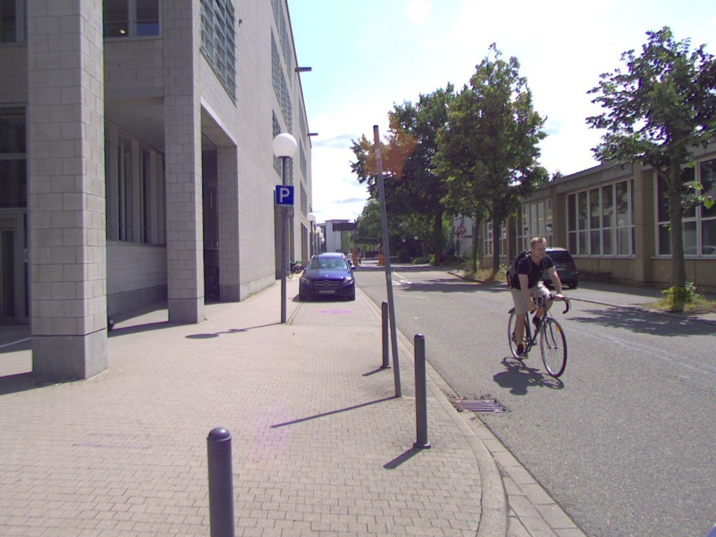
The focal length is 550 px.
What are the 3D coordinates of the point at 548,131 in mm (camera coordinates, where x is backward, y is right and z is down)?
(-27719, 8972, -6350)

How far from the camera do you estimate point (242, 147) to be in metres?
18.0

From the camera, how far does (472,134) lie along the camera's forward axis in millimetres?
28097

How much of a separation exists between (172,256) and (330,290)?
22.4 feet

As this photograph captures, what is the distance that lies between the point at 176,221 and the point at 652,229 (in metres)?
18.0

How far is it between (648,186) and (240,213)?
1522cm

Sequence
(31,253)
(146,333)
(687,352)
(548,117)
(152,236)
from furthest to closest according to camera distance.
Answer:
(548,117), (152,236), (146,333), (687,352), (31,253)

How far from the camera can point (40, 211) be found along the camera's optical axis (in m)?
6.01

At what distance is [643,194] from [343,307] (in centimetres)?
1347

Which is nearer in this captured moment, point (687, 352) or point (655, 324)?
point (687, 352)

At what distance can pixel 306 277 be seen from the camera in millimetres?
17753

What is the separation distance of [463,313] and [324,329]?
4.34 metres

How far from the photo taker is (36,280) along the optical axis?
6.00m

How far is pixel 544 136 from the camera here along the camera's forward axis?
91.1ft

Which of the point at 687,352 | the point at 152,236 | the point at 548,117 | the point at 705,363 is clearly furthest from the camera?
the point at 548,117

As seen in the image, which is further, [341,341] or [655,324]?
[655,324]

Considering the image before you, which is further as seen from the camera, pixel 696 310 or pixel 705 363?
pixel 696 310

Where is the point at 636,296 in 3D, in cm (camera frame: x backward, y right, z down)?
(-1744, 803, 77)

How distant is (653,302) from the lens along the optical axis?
50.9ft

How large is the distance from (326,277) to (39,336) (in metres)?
11.7

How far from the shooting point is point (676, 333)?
10.5 m

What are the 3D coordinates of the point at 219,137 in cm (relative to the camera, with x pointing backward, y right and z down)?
(-1571, -406, -368)

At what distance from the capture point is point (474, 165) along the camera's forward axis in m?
31.6
